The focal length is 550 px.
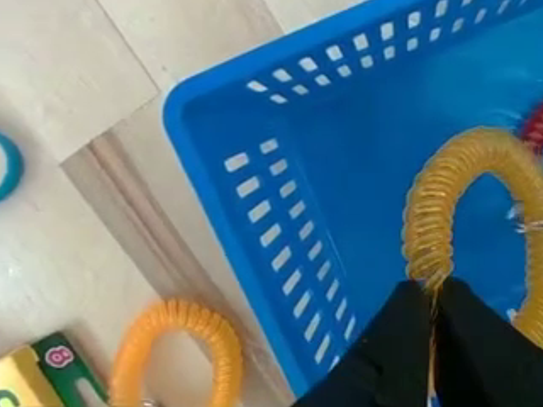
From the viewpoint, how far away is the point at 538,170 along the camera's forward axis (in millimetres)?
112

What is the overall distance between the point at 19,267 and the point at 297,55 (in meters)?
0.137

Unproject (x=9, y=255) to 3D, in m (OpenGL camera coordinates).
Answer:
(-0.088, -0.018, -0.209)

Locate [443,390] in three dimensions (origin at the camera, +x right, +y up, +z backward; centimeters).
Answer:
(2.7, -3.0, -8.4)

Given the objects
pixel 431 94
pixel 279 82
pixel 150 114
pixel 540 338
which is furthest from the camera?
pixel 150 114

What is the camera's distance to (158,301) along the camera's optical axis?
8.02 inches

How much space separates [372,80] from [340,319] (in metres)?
0.076

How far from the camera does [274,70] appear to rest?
12.8 cm

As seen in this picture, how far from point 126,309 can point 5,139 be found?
2.69 inches

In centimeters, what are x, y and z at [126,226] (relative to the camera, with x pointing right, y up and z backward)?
(-4.8, -0.8, -20.0)

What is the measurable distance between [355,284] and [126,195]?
0.271ft

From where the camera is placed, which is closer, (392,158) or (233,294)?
(392,158)

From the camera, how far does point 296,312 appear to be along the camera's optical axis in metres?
0.146

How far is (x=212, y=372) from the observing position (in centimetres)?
20.4

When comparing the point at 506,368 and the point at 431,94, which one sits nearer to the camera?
the point at 506,368

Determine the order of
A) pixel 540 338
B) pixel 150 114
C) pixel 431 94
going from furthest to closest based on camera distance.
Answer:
pixel 150 114 → pixel 431 94 → pixel 540 338

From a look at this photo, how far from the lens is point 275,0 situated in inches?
6.93

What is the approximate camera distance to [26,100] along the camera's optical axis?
0.646ft

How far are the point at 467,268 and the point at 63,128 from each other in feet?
0.467

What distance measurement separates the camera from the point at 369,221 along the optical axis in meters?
0.181

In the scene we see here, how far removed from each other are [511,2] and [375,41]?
0.047m

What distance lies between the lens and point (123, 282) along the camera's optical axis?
0.204 metres

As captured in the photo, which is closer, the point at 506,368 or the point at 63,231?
the point at 506,368
